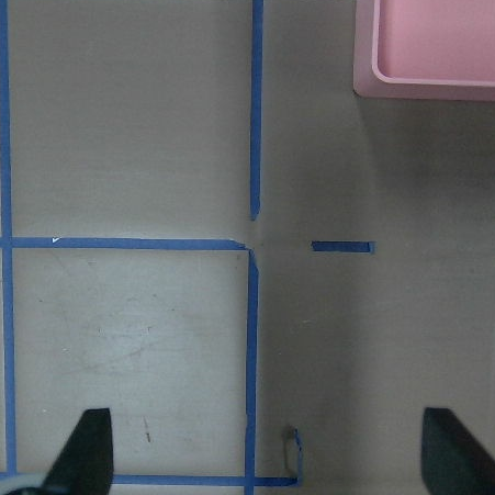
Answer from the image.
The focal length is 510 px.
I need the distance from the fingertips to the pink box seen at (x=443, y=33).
~437 millimetres
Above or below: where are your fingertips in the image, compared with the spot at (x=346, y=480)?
above
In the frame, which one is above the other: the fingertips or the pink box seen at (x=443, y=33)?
the pink box seen at (x=443, y=33)
